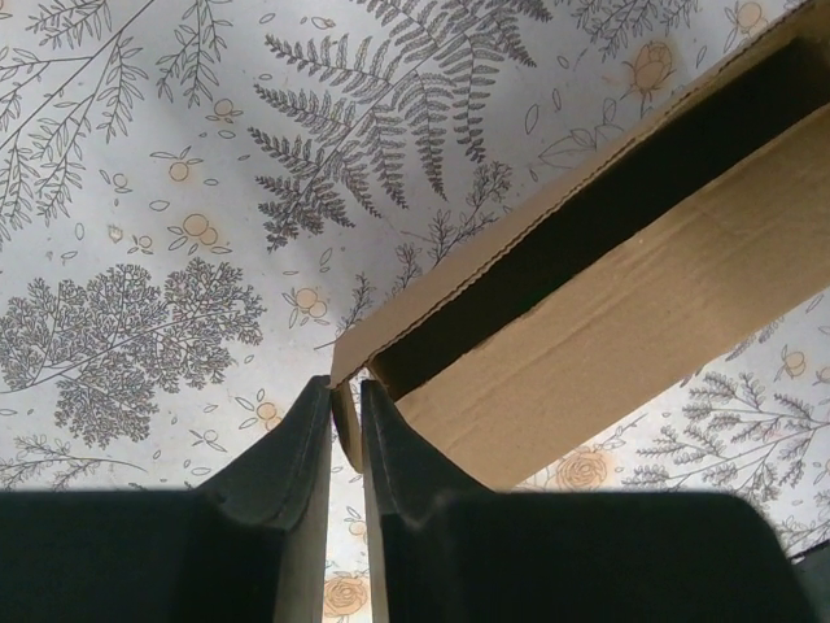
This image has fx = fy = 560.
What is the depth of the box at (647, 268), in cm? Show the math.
Real size: about 7.4 cm
Edge pixels: (579, 167), (708, 360)
Size in the image = sqrt((708 - 579)^2 + (360 - 167)^2) = 232 px
Distance from the camera = focal length * real size / size in the image = 560 * 7.4 / 232 = 17.9 cm
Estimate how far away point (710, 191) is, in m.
0.17
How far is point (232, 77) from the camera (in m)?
0.23
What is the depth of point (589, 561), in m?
0.03
